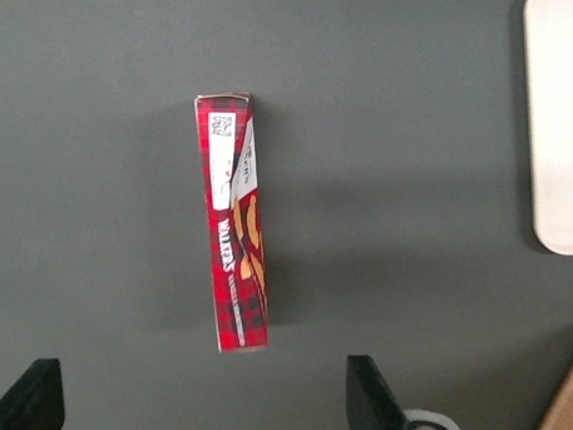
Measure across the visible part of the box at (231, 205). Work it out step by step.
Physical size ≈ 21.1 cm
Edges: (222, 95), (243, 348)
Apparent size = √((243 - 222)² + (348 - 95)²) = 254 px
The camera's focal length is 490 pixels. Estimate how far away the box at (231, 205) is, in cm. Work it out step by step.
Distance = focal length × physical size / apparent size = 490 × 21.1 / 254 = 40.7 cm
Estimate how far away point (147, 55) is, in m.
0.455
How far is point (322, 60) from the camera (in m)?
0.450
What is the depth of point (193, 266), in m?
0.502
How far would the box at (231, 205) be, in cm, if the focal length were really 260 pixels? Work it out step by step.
Distance = focal length × physical size / apparent size = 260 × 21.1 / 254 = 21.6 cm
